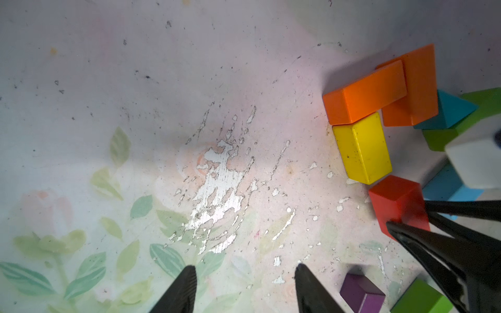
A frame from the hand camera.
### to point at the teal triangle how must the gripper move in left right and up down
Correction is 197 mm right and 58 mm up.

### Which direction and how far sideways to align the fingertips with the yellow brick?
Roughly 105 mm right for the yellow brick.

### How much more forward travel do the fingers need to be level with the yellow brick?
I'd say 87 mm.

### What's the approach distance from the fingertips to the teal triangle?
110 mm.

